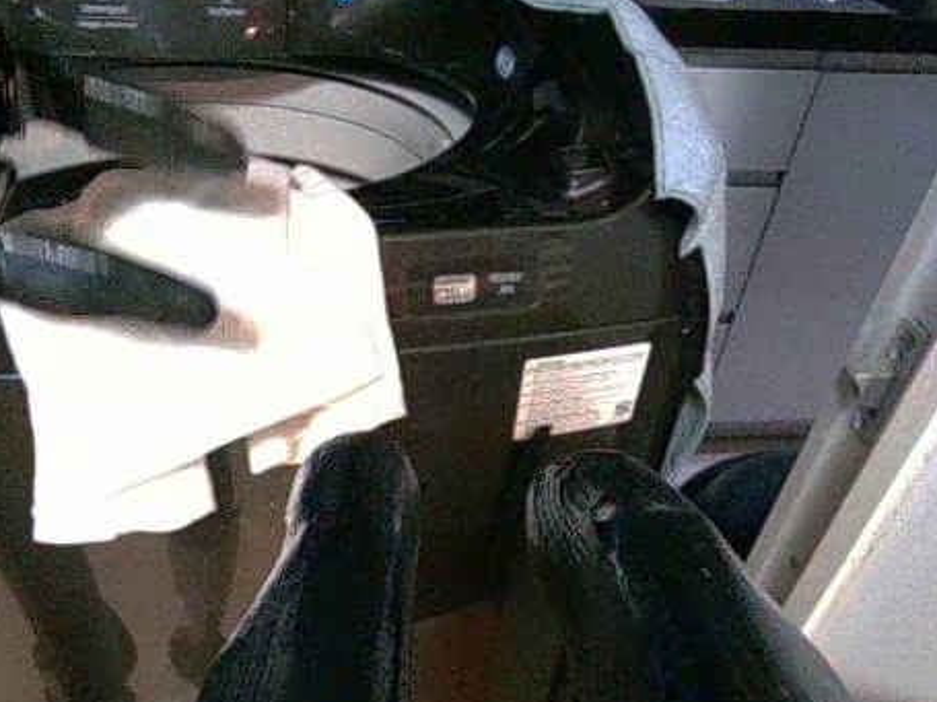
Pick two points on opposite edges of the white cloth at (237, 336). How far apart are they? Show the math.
Real size ≈ 14.8 cm
Edges: (19, 369), (386, 314)
Apparent size = √((386 - 19)² + (369 - 314)²) = 371 px
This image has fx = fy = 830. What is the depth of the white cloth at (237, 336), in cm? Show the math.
Distance = focal length × real size / apparent size = 830 × 14.8 / 371 = 33.1 cm
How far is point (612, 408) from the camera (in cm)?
41.2
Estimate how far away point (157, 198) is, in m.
0.321
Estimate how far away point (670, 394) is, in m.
0.420
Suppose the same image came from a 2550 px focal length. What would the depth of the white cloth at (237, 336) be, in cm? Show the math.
Distance = focal length × real size / apparent size = 2550 × 14.8 / 371 = 101.7 cm
